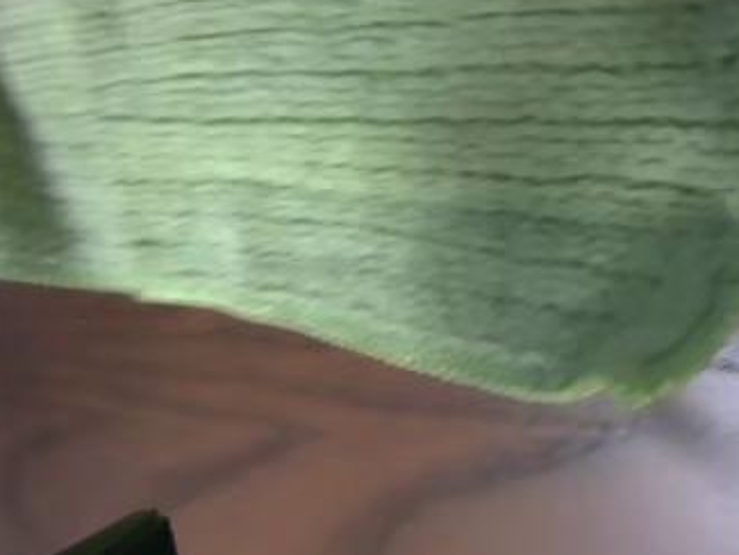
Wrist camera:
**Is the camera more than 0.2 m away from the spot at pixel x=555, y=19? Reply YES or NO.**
NO

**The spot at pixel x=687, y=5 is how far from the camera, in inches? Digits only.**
3.6

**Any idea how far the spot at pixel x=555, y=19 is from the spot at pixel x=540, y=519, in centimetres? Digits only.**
8.8

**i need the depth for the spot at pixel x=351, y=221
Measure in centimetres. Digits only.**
14.6

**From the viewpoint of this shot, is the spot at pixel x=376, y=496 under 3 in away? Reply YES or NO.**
NO

